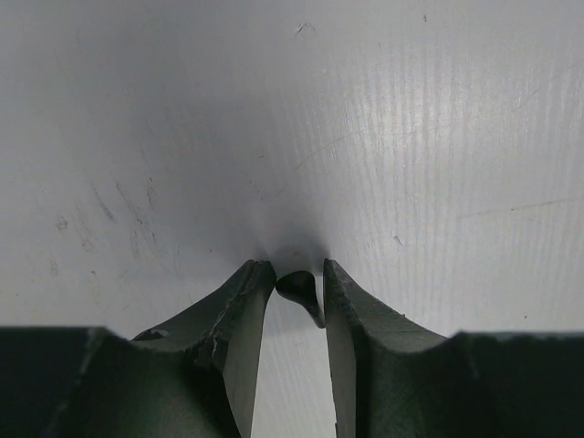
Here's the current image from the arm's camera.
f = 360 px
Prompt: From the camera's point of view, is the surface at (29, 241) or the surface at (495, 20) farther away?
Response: The surface at (29, 241).

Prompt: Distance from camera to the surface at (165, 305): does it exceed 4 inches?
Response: Yes.

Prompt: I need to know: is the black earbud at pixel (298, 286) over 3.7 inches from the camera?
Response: Yes.

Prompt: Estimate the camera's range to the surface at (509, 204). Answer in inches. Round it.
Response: Roughly 6 inches.

